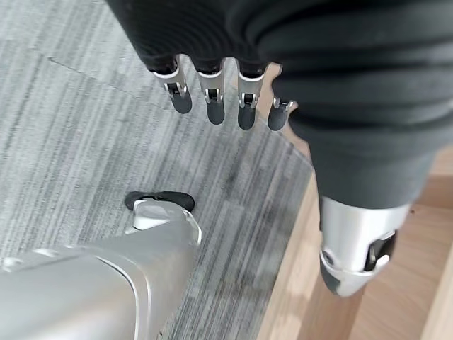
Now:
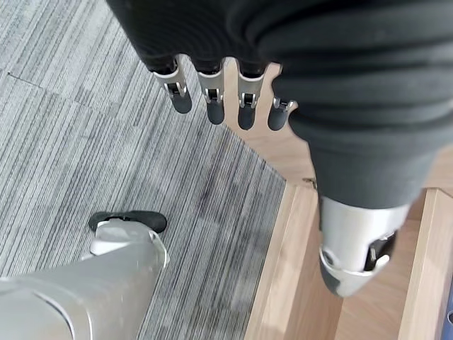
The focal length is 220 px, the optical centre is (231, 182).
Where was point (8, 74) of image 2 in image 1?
[48, 59]
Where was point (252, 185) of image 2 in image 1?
[278, 169]
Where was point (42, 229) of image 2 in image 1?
[83, 206]
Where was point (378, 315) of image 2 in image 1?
[402, 303]
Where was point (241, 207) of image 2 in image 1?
[266, 191]
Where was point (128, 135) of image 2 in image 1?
[159, 119]
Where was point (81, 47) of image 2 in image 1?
[114, 31]
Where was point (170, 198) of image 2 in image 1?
[197, 180]
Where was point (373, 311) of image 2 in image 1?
[397, 298]
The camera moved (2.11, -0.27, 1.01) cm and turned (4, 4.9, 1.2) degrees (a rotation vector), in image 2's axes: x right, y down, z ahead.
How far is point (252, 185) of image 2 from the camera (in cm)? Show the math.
Match in image 1: (278, 169)
Lens distortion: small
Corrected for the turn = (278, 169) rotated by (-4, -4.9, -1.2) degrees = (258, 184)
Shift in x = 258 - 252 = 6 px, too small to triangulate
Estimated depth ≈ 75.5 cm
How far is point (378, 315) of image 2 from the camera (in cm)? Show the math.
Match in image 1: (402, 303)
Lens distortion: small
Corrected for the turn = (402, 303) rotated by (-4, -4.9, -1.2) degrees = (382, 312)
Shift in x = 382 - 378 = 4 px, too small to triangulate
Estimated depth ≈ 69.7 cm
